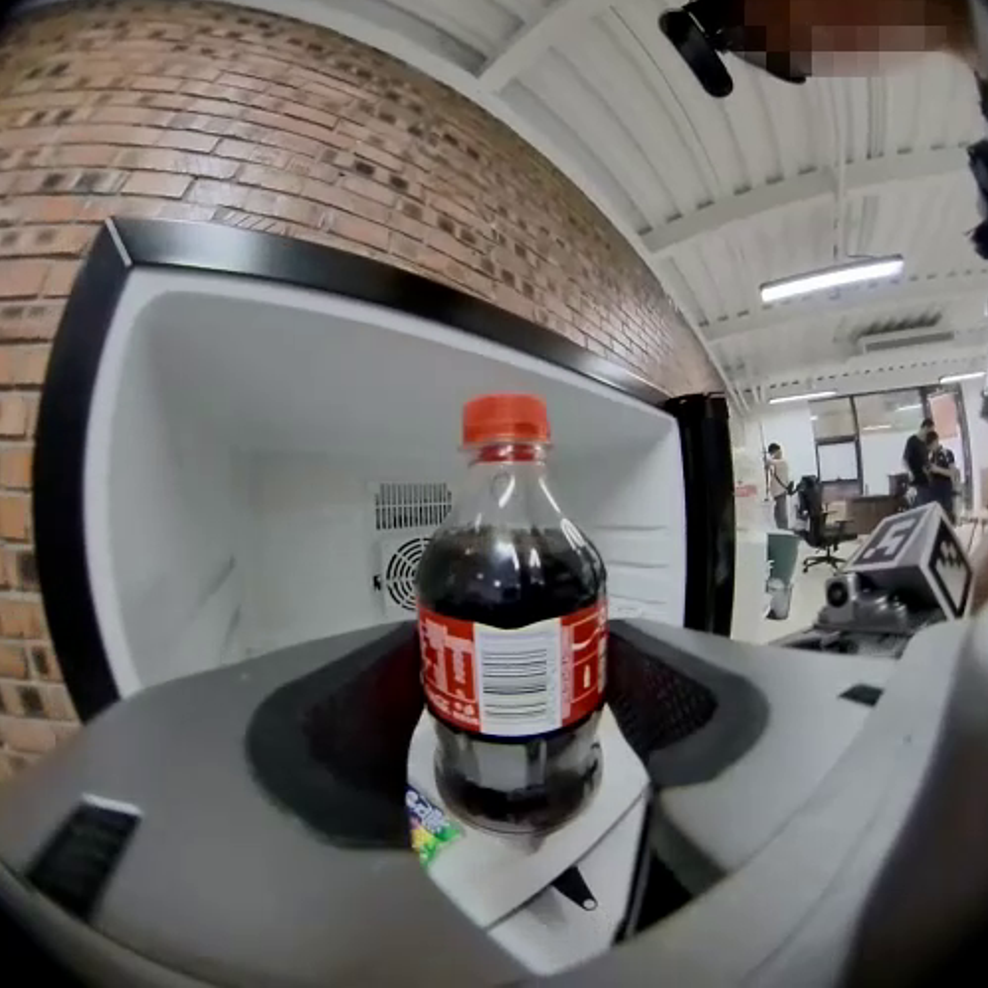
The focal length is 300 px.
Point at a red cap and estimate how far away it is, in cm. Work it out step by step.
Location: (497, 416)
Endpoints: (463, 420), (546, 417)
Span in pixels = √((546 − 463)² + (420 − 417)²) = 83 px
True span ≈ 2.8 cm
Distance = focal length × true span / span in pixels = 300 × 2.8 / 83 = 10.1 cm
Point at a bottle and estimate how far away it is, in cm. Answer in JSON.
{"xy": [511, 585], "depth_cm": 8.3}
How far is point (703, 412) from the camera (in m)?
0.270
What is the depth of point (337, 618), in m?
0.222
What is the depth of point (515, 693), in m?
0.080
